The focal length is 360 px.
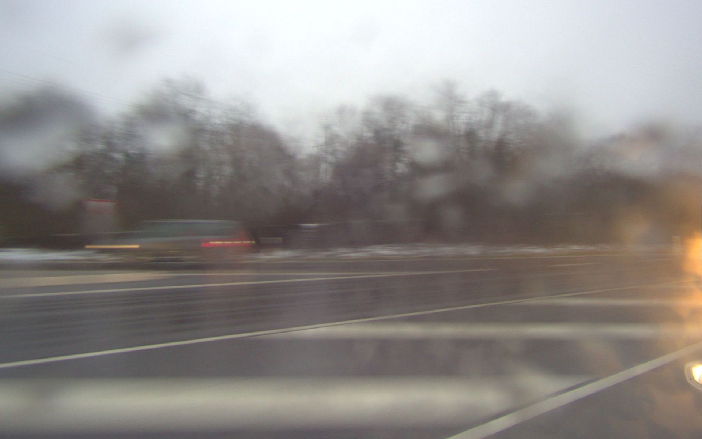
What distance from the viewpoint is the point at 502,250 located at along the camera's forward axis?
22.3 m

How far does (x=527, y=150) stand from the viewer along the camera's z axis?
24.5 metres

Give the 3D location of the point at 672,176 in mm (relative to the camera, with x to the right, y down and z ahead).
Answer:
(27387, -3800, 30940)

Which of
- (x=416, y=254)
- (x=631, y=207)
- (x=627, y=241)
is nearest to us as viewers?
(x=416, y=254)

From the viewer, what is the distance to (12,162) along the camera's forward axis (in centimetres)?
2852

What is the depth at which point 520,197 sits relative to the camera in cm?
2501

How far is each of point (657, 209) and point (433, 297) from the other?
22.3 m

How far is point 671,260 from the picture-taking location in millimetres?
22597

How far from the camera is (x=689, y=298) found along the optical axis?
25.0 ft

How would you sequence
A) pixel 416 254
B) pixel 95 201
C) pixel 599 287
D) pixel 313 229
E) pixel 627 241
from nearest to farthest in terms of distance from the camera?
pixel 599 287, pixel 95 201, pixel 416 254, pixel 313 229, pixel 627 241

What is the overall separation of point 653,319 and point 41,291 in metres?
11.6

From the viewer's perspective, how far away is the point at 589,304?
7134 mm

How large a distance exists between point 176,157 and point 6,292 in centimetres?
2013

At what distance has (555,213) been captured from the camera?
26091 millimetres

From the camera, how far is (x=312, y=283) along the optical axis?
368 inches

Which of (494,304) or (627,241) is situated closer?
(494,304)

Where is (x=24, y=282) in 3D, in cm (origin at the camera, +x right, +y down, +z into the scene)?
(-714, 125, 780)

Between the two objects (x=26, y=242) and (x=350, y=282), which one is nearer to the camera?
(x=350, y=282)

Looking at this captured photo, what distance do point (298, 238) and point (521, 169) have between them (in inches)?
659

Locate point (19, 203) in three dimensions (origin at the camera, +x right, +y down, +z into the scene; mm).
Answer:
(-19289, -1010, 20805)

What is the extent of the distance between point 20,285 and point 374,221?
58.0 feet

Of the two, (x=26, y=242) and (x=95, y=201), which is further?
(x=26, y=242)

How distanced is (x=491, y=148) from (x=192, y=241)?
1956cm
